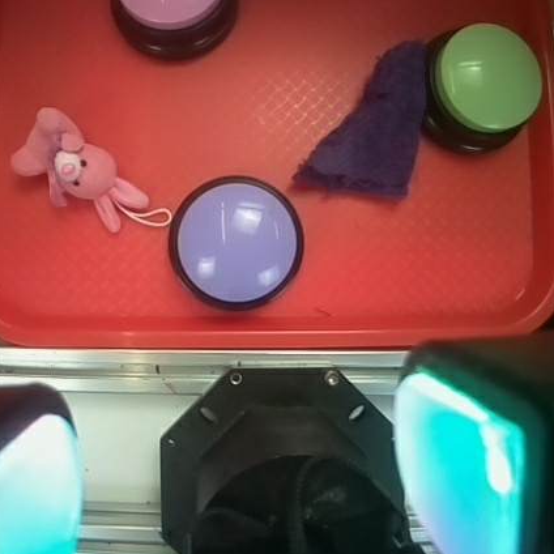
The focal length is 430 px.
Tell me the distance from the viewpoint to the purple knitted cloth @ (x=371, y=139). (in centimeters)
27.4 centimeters

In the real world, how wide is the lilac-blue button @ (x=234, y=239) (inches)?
3.2 inches

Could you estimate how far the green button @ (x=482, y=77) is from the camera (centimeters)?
26.7 centimeters

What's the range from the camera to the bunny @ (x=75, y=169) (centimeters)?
25.2 centimeters

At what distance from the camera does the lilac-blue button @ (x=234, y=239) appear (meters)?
0.255 meters

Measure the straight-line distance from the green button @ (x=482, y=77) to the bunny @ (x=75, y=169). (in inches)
10.3 inches

